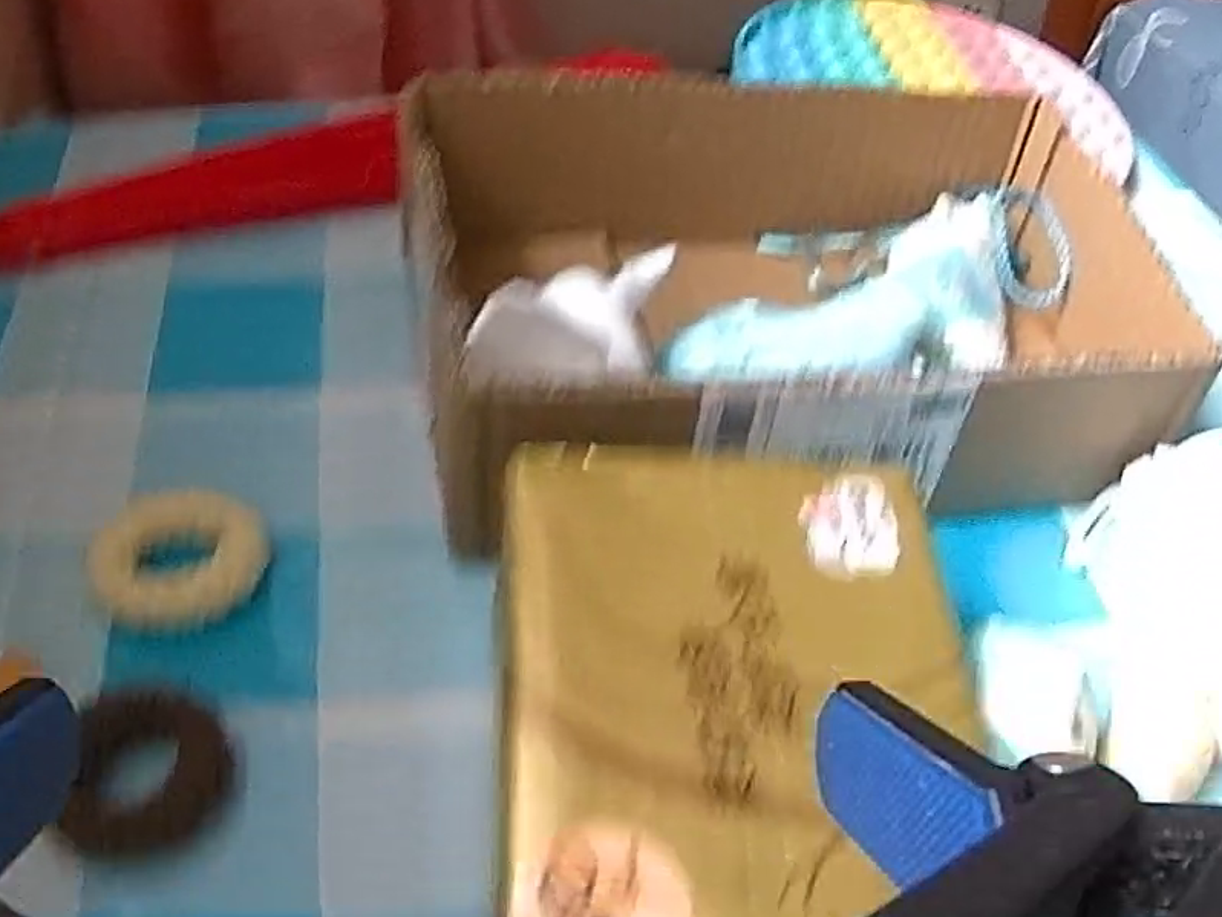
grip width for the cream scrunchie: 5 centimeters
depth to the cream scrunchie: 28 centimeters
